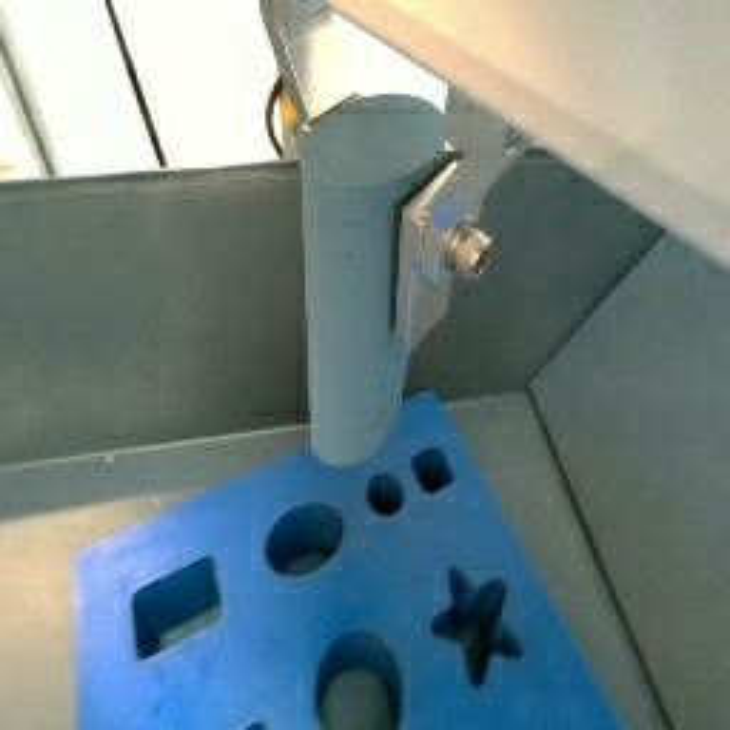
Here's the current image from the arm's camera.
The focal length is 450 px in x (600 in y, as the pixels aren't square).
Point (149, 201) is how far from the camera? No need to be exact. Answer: approx. 0.27 metres
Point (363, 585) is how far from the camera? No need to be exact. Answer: approx. 0.24 metres
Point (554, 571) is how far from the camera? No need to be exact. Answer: approx. 0.29 metres
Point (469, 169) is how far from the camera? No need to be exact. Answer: approx. 0.11 metres
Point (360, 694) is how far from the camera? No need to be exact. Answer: approx. 0.25 metres
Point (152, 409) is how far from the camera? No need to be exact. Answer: approx. 0.32 metres
